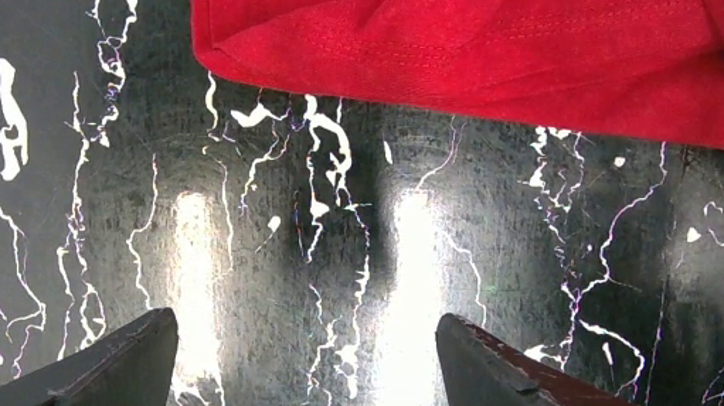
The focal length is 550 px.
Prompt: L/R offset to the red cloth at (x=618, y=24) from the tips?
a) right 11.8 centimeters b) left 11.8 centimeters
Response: a) right 11.8 centimeters

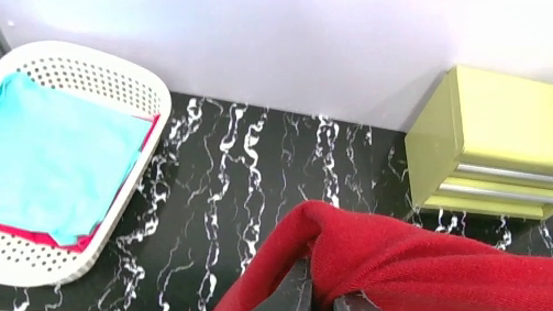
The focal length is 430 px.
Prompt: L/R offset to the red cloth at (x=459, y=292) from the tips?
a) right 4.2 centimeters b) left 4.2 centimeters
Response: a) right 4.2 centimeters

